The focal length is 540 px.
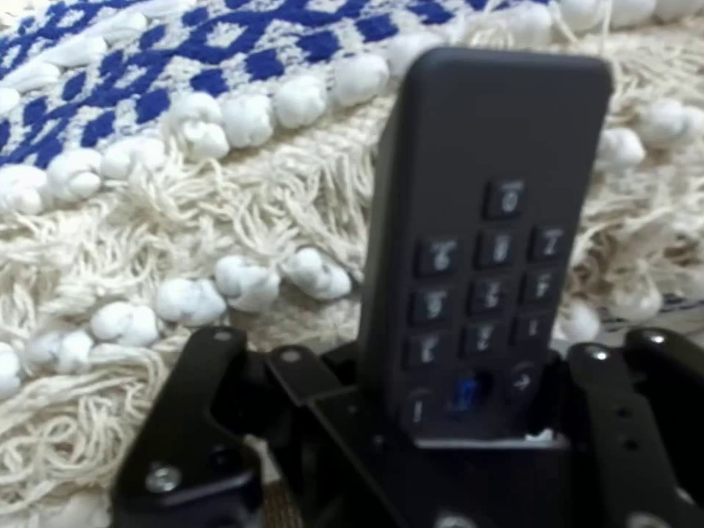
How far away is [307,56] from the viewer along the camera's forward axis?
0.191 meters

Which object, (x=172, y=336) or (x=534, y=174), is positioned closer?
(x=534, y=174)

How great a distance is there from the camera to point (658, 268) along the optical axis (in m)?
0.159

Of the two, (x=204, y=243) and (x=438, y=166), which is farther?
(x=204, y=243)

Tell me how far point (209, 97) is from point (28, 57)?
205 mm

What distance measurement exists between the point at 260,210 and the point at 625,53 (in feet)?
0.400

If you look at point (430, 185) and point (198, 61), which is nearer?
point (430, 185)

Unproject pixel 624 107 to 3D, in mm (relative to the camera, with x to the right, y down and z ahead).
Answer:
(78, -45, 161)

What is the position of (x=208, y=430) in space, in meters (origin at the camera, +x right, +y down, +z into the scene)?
(-0.026, 0.030, 0.096)

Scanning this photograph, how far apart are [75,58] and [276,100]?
0.149m

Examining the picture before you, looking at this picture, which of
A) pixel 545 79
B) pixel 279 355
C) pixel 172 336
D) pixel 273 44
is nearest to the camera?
pixel 545 79

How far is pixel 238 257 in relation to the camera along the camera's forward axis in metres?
0.155

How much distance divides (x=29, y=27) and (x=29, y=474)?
303 millimetres

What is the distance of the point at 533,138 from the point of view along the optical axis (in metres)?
0.100

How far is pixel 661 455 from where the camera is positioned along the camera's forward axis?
0.088m

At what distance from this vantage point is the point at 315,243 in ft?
0.520

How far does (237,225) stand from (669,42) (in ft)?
0.471

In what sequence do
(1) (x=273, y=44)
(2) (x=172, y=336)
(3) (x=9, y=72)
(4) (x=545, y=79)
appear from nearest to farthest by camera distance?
(4) (x=545, y=79), (2) (x=172, y=336), (1) (x=273, y=44), (3) (x=9, y=72)

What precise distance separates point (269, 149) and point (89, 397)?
0.295 ft

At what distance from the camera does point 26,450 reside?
143 mm

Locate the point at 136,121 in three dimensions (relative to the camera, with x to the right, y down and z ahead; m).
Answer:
(-0.076, -0.050, 0.185)

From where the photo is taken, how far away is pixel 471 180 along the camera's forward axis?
10.0 centimetres

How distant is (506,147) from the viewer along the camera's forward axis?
0.100 m
